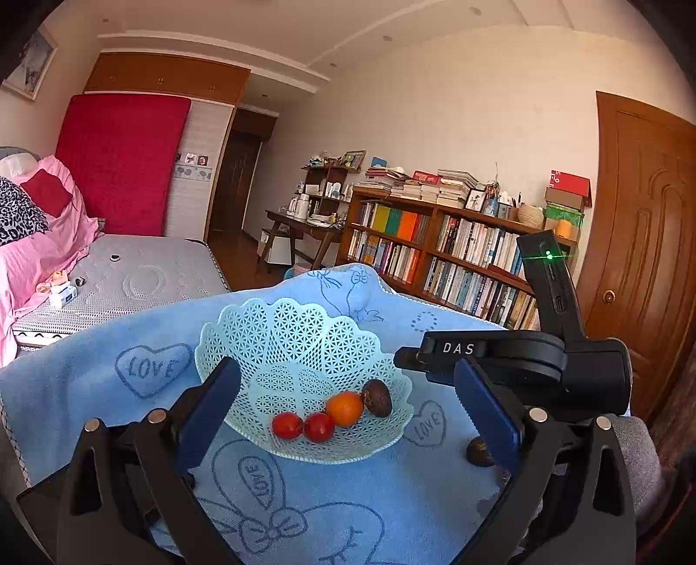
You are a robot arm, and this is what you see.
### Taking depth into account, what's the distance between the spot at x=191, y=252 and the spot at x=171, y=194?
1.69 metres.

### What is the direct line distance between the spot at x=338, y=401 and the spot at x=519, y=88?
1.96 metres.

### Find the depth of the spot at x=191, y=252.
1.83 metres.

